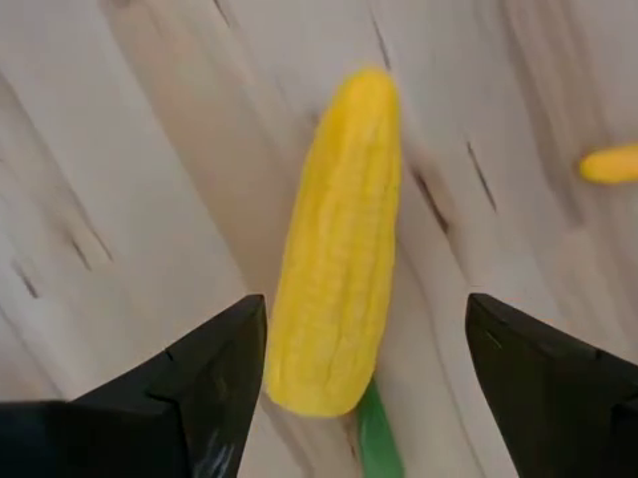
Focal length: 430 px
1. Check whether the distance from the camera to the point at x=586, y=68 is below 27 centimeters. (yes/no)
yes
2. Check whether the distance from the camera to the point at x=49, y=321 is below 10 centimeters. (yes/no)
no
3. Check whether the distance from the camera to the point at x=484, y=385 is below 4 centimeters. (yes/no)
no
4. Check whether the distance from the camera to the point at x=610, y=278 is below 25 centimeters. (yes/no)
yes
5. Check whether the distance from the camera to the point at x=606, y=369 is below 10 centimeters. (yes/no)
yes
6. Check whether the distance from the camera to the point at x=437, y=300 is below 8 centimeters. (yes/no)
no
